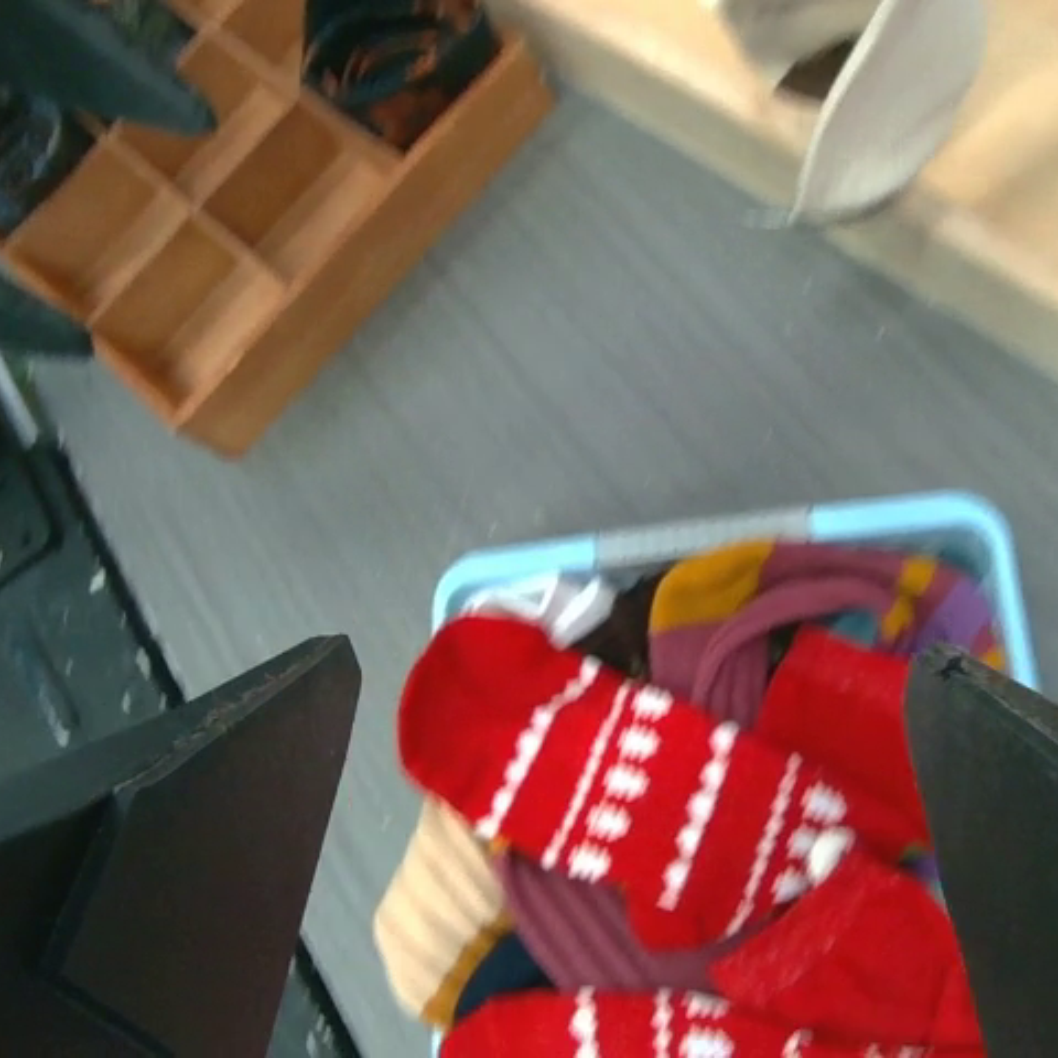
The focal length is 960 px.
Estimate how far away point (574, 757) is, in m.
0.333
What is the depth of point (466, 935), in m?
0.315
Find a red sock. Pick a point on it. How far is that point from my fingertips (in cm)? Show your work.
Where the fingertips would meet: at (621, 656), depth ~ 14.9 cm
Red sock: at (591, 770), depth ~ 32.9 cm
Ahead = object depth - fingertip depth = 32.9 - 14.9 = 18.0 cm
Right of the fingertips ~ -1.4 cm
Down from the fingertips ~ 6.1 cm
Straight-line distance = sqrt(ahead**2 + right**2 + down**2) = sqrt(18.0**2 + (-1.4)**2 + 6.1**2) = 19.1 cm
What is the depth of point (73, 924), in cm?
7.7
